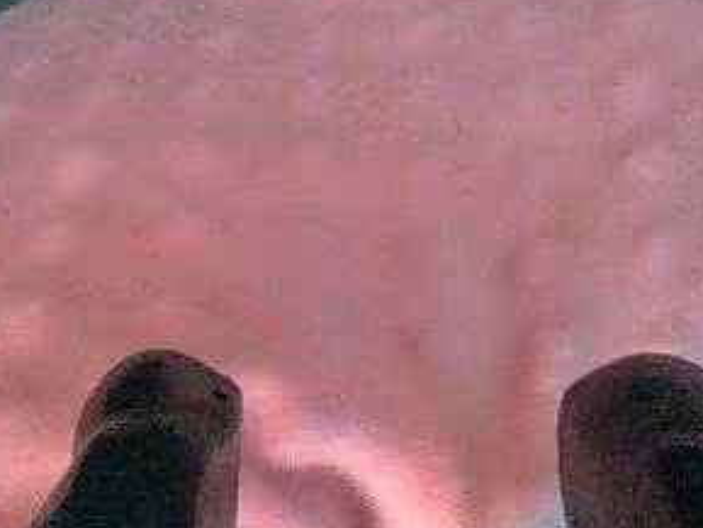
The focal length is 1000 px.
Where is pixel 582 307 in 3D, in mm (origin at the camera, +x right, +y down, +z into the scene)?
(35, 7, 153)

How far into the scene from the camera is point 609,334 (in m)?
0.151

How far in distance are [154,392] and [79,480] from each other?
0.068ft

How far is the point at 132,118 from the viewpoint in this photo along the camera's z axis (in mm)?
183

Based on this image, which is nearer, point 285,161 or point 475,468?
point 475,468

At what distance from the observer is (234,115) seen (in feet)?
0.592

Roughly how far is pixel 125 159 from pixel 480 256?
6.4cm

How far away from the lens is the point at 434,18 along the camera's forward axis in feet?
0.643

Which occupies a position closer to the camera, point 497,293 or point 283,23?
point 497,293

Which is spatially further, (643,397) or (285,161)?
(285,161)

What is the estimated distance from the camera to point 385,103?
0.592ft

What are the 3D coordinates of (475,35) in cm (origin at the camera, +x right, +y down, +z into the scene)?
(2.3, -4.3, 19.2)

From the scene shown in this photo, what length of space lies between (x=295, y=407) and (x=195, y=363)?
0.036 metres

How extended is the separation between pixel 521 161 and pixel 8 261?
0.283 ft

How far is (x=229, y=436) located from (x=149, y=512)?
0.025 m

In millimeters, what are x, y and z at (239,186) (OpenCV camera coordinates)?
(-19, -13, 168)

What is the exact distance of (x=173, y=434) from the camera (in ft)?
0.264

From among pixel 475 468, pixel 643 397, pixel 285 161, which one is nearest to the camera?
pixel 643 397

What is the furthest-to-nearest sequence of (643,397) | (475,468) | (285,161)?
(285,161) → (475,468) → (643,397)

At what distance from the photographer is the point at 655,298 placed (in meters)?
0.157

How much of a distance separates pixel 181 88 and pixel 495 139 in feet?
0.195

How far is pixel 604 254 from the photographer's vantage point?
0.159m

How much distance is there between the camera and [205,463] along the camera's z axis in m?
0.079
